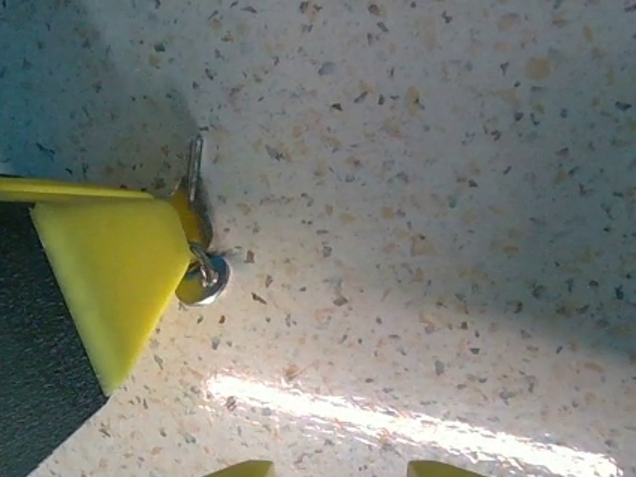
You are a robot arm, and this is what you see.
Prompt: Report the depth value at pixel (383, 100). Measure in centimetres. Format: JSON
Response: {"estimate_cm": 12.2}

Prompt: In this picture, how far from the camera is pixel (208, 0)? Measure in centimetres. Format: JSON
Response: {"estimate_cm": 13.2}

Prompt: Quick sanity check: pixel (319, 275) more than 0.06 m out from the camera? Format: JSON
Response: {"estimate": true}

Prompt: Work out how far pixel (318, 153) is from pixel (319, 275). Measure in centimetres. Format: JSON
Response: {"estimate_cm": 2.8}

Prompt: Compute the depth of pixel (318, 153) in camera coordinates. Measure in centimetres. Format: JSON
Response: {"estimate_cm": 12.9}

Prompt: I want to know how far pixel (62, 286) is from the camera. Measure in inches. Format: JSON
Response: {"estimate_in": 3.9}

